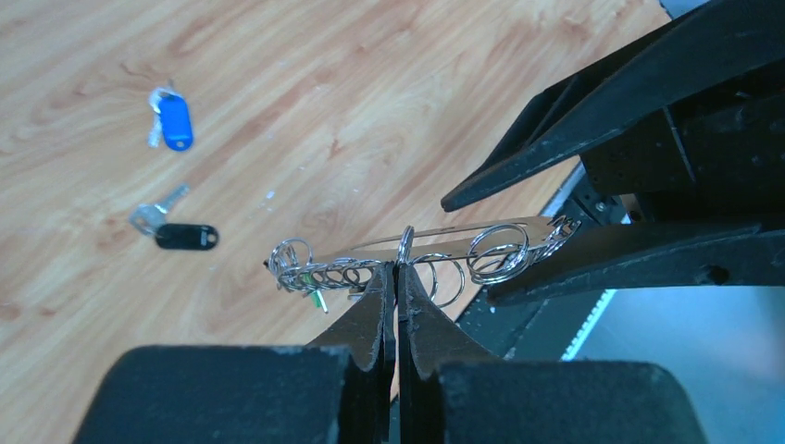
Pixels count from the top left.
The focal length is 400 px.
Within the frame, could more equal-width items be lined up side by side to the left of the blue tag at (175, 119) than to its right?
No.
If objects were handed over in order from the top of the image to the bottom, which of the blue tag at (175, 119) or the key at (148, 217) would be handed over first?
The blue tag.
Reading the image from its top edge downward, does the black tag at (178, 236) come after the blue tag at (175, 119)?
Yes.
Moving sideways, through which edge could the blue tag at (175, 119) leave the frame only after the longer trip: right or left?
Right.
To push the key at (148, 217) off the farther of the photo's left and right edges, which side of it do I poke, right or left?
Left.
